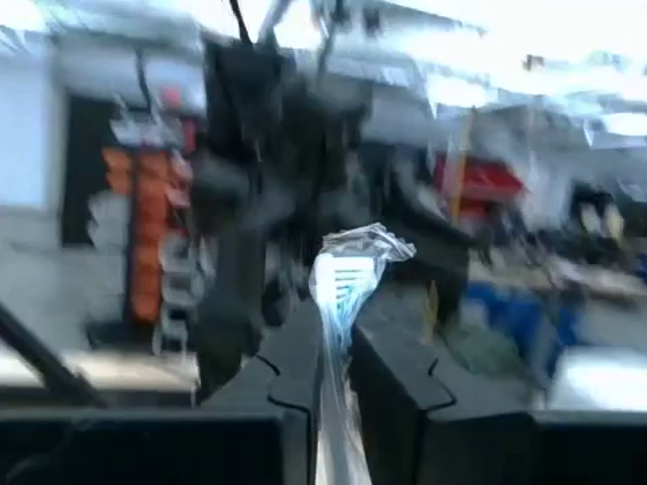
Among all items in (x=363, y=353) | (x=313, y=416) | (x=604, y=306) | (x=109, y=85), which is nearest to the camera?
(x=313, y=416)

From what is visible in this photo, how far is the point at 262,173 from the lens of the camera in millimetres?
287

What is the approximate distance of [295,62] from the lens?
295 mm

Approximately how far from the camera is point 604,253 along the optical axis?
3.151m

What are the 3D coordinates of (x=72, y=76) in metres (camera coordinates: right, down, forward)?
(-2.130, -1.411, 3.511)

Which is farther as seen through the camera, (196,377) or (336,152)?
(196,377)

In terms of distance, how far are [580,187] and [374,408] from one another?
5069mm

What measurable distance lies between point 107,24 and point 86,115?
78.1 centimetres

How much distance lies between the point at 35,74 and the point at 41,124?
0.437 meters

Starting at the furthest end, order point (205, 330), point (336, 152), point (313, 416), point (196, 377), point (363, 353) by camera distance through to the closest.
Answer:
point (196, 377) > point (205, 330) > point (336, 152) > point (363, 353) > point (313, 416)

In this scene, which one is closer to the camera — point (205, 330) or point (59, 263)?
point (205, 330)

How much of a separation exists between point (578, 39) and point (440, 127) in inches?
53.25

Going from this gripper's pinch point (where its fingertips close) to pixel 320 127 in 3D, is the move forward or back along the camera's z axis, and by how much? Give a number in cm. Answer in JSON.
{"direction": "forward", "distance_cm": 15.5}

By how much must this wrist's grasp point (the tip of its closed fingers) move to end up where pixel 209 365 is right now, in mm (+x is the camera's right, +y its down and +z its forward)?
(-134, 124, 384)

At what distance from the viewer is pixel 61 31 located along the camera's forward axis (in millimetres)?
3486

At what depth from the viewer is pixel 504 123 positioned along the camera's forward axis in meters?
4.375

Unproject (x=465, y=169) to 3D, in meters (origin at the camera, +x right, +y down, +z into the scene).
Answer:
(1.370, -0.714, 4.351)

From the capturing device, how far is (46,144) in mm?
3776

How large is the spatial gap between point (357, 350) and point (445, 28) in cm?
468.1

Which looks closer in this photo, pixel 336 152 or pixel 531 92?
pixel 336 152

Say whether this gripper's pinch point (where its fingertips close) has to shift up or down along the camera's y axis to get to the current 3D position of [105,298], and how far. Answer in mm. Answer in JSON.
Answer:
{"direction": "down", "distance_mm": 329}

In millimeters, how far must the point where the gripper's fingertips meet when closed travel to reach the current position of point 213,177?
221

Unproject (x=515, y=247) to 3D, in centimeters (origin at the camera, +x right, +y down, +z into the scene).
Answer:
(118.5, 3.0, 279.9)

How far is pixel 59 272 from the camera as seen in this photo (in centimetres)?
346.7

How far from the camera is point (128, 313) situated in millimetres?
2428

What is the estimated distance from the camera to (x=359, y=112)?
0.867 ft

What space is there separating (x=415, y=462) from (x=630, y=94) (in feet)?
17.435
